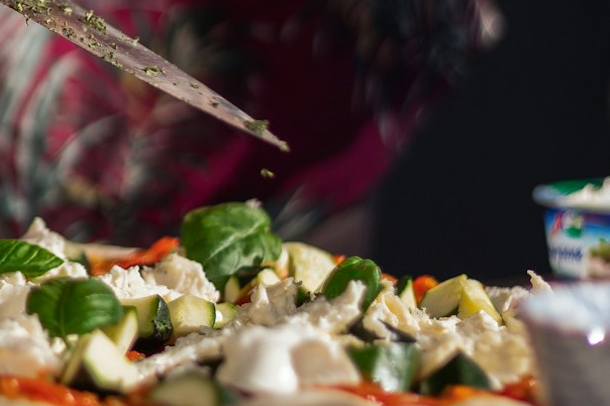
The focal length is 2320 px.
Prompt: Could you tell me how long the white cheese chunk near (283, 359) is in the real world in cm? No need to be exact. Tell me briefly.
Response: That's around 4 cm.

Prompt: At what distance from the camera does the flatbread pizza near (186, 348) appear in cm? No need to be exact. Tell me briefly.
Response: 87 cm from the camera.

Prompt: The white cheese chunk near (283, 359) and the flatbread pizza near (186, 348): distance in cm? No need to be exact. Tell me briefly.
Response: 6 cm or so.

